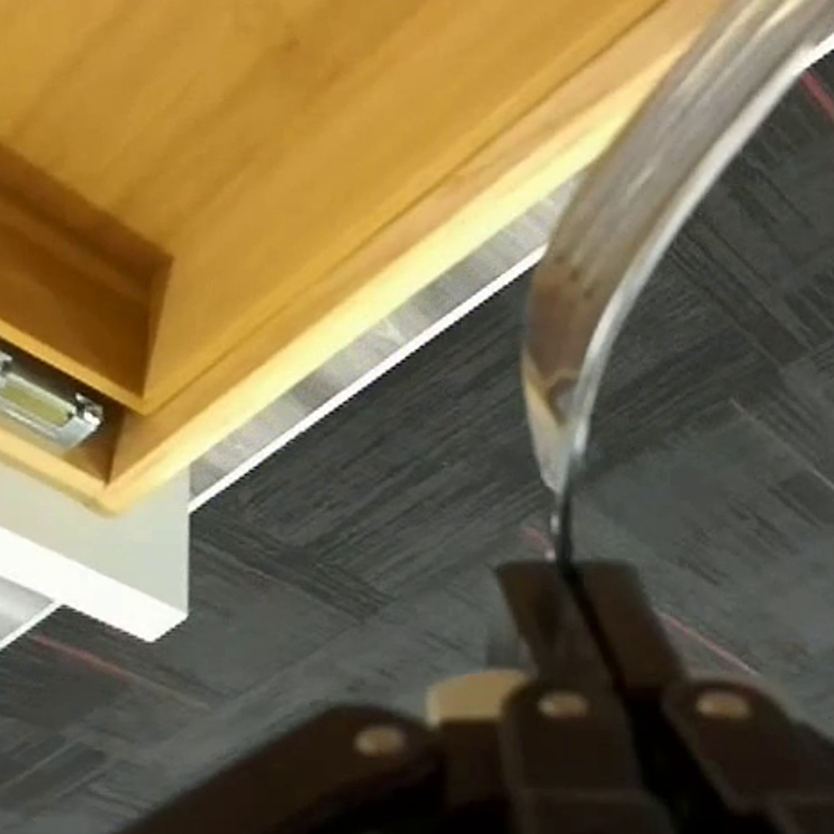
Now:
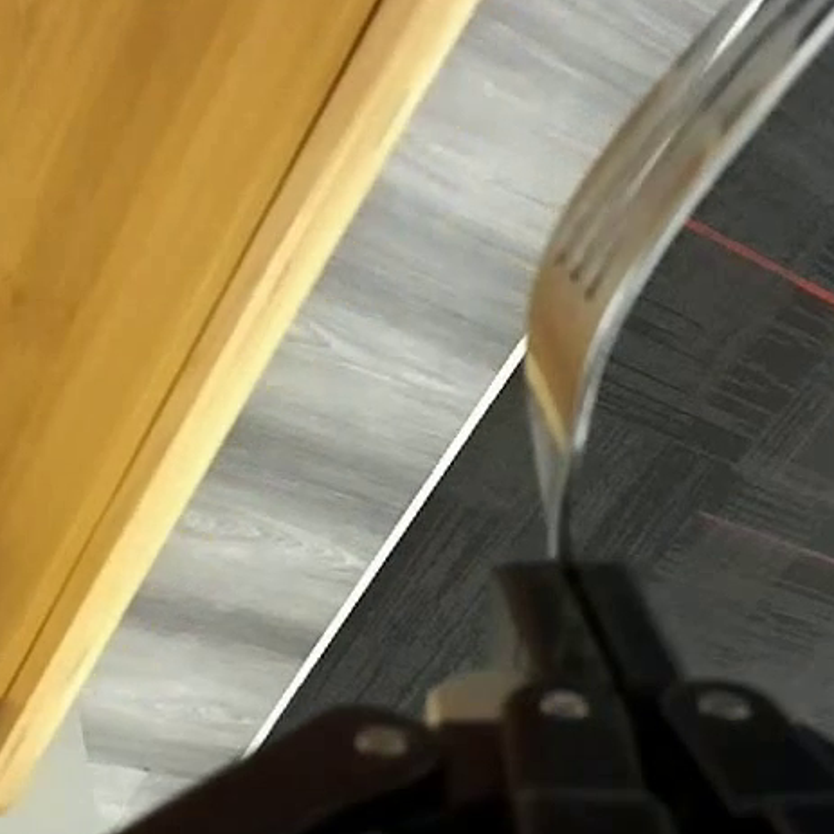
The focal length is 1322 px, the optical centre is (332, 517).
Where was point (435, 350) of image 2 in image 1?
hidden
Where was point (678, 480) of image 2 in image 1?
[724, 363]
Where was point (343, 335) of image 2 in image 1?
hidden
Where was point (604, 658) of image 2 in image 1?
on the gripper
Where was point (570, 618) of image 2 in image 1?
on the gripper
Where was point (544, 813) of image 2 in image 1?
on the gripper
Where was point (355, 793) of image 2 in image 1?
on the gripper
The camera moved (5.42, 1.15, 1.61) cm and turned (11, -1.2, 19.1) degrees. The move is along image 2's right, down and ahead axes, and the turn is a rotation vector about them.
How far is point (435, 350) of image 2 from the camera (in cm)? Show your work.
Match in image 1: hidden, so can't triangulate
Depth ≈ 134.4 cm
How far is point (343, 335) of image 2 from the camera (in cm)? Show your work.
Match in image 1: hidden, so can't triangulate
Depth ≈ 130.2 cm
